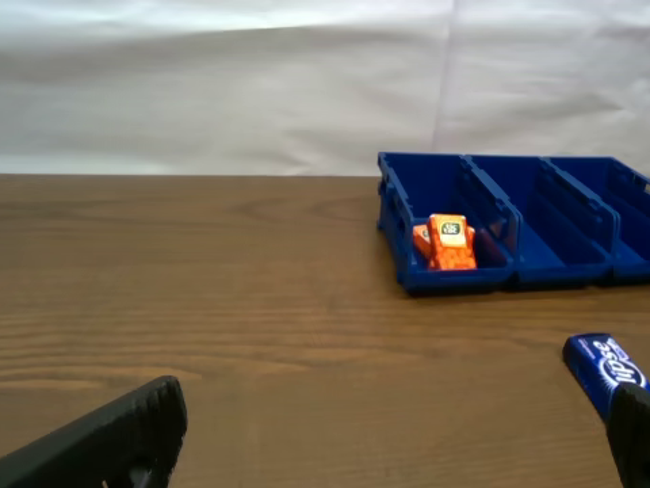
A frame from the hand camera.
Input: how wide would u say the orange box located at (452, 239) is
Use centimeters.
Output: 4.0 cm
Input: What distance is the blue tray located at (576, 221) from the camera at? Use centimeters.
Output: 45.1 cm
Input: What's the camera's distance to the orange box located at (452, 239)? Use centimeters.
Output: 40.9 cm
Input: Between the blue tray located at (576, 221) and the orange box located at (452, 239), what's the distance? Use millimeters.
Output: 141 mm
